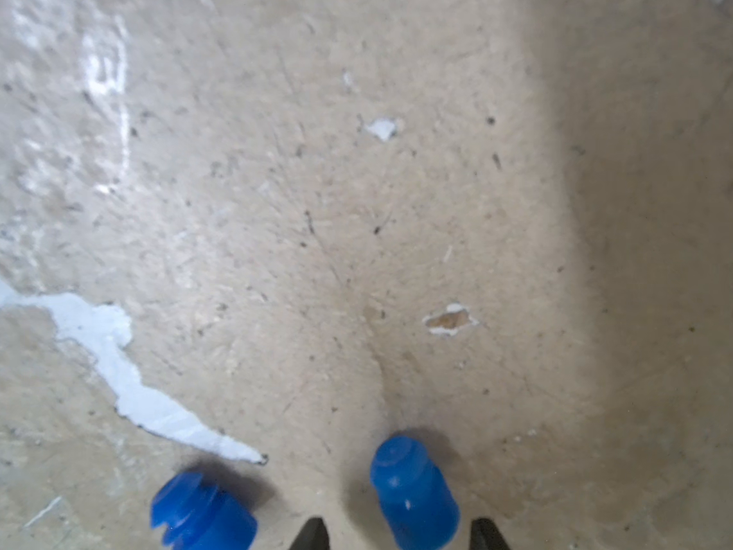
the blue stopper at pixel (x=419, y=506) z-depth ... 92 millimeters
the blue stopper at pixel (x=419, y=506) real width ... 15 millimeters
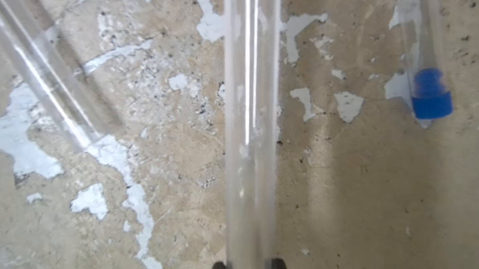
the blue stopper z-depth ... 124 millimeters
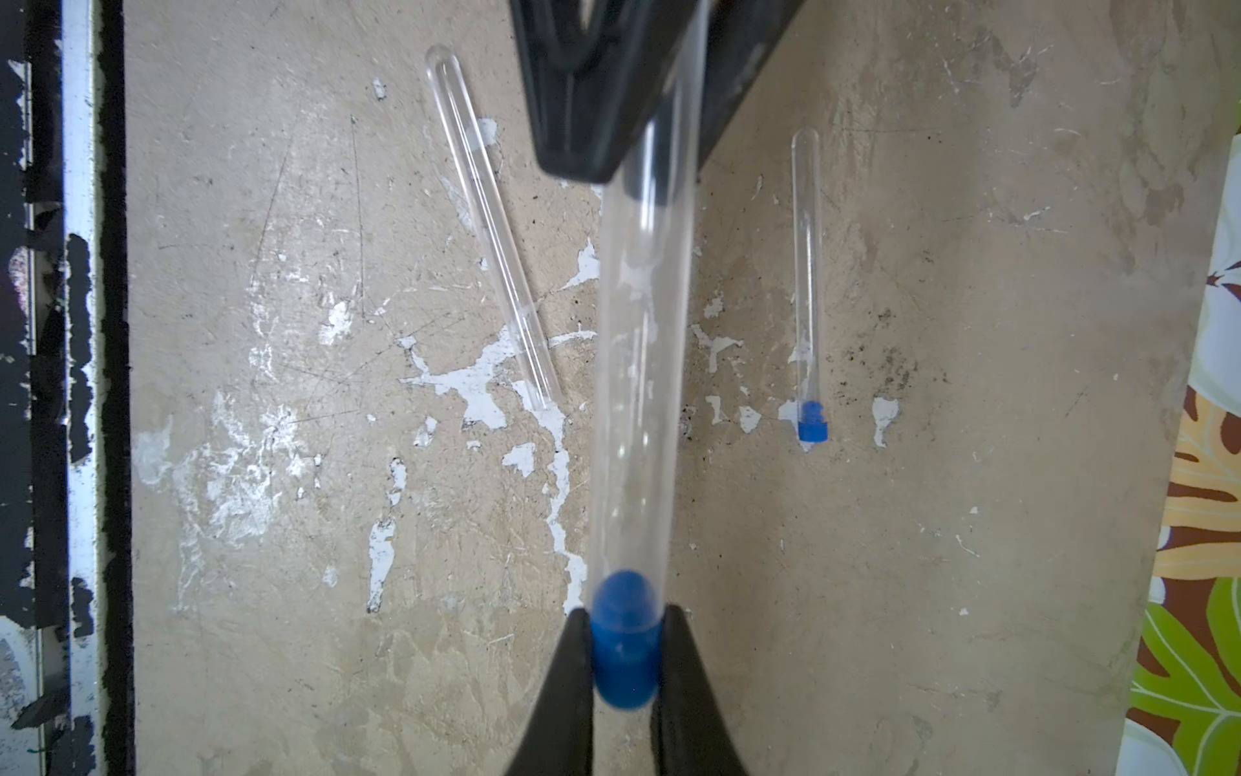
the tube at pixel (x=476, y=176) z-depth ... 198 millimeters
